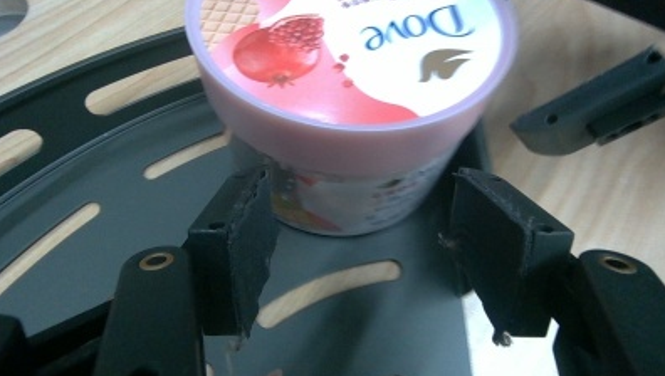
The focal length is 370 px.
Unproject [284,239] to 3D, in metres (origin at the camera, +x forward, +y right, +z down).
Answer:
(0.146, -0.019, 0.020)

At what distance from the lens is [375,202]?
119 millimetres

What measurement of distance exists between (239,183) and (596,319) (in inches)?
2.97

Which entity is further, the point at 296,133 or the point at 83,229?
the point at 83,229

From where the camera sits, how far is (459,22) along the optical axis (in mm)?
106

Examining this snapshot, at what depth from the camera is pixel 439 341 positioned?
13.0cm

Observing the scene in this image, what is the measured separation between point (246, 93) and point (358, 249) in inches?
3.13

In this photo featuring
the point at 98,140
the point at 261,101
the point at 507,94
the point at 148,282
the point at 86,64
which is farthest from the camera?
the point at 507,94

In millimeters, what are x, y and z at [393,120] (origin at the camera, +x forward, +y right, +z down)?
(88, 15, -17)

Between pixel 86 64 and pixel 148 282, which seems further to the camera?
pixel 86 64

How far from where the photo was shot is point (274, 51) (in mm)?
96

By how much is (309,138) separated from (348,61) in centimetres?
2.4

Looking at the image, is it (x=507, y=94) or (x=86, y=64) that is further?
(x=507, y=94)

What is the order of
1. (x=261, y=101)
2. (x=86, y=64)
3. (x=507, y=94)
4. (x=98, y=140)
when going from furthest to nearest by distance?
(x=507, y=94), (x=98, y=140), (x=86, y=64), (x=261, y=101)

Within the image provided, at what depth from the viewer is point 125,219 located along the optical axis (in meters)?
0.146

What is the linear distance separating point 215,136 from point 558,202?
15.7 cm

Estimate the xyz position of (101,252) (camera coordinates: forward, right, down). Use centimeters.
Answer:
(13.9, -8.9, 2.5)

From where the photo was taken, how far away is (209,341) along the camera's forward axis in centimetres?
12.1

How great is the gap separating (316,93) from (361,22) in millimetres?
29

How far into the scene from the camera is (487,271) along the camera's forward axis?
0.274ft

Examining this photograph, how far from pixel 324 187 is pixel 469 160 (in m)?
0.056

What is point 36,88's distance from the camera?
12.9 cm

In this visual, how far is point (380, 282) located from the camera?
0.139 meters
